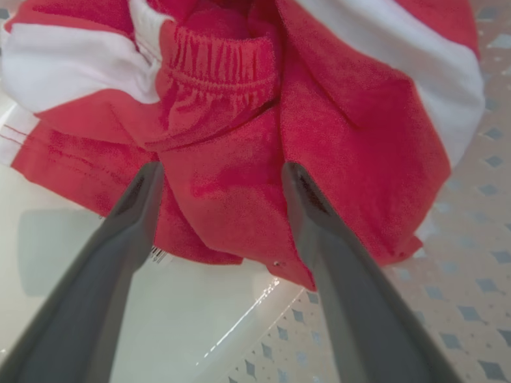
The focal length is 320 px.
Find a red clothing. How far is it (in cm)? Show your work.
Position in the image: (235, 119)
Edge pixels: (18, 106), (484, 106)
Size in pixels = 484 - 18 = 466 px
Real size ~ 17.1 cm
Distance = focal length * real size / size in pixels = 320 * 17.1 / 466 = 11.7 cm
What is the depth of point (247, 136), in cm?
12.4
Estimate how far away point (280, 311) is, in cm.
17.3
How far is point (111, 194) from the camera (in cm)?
14.8
